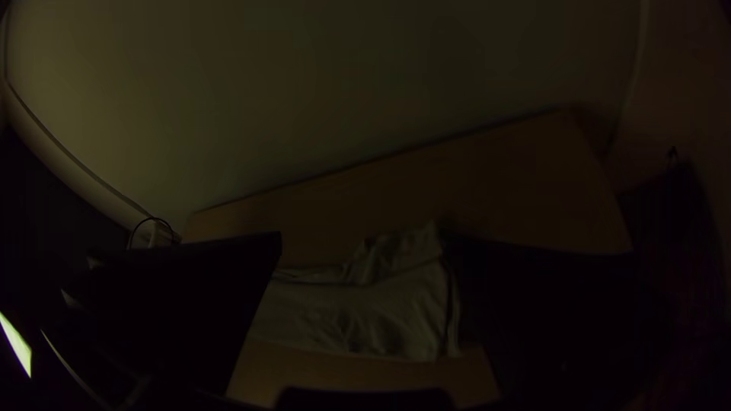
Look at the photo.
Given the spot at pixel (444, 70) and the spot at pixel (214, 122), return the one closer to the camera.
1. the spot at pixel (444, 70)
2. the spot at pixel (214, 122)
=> 1
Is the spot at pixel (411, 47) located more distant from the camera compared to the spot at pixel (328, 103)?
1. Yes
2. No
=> 2
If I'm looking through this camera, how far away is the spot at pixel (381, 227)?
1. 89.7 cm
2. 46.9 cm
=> 2
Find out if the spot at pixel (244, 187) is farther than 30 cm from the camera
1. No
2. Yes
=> 2
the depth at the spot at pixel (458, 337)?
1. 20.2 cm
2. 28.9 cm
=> 2
